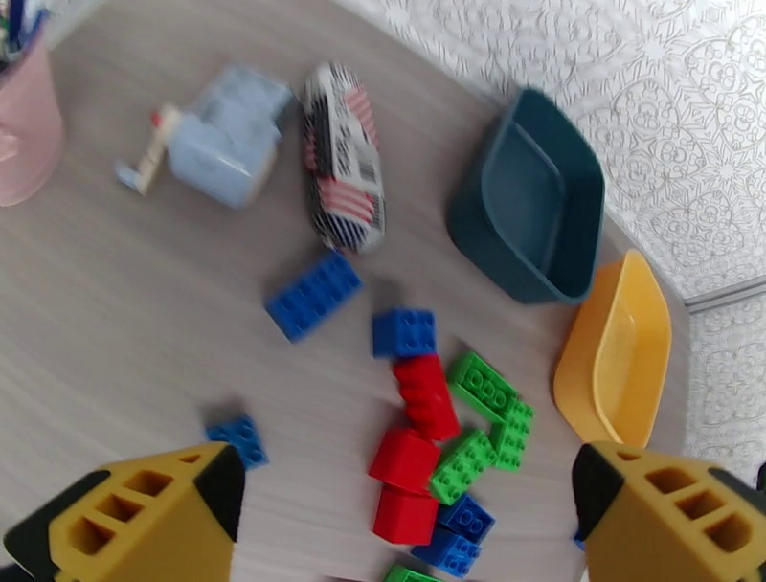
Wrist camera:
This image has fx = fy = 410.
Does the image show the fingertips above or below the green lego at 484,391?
Below
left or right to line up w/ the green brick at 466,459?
Right
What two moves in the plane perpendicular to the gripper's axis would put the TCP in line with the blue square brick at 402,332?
5 mm right, 67 mm down
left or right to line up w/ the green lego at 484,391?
Right
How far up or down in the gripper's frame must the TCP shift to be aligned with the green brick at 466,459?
175 mm down
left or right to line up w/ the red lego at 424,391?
Right
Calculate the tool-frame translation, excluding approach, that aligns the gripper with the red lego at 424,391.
21 mm right, 108 mm down
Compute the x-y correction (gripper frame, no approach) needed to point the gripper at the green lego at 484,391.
76 mm right, 143 mm down
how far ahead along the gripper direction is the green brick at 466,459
Roughly 142 mm
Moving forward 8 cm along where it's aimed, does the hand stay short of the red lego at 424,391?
Yes
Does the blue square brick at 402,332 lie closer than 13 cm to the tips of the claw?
No
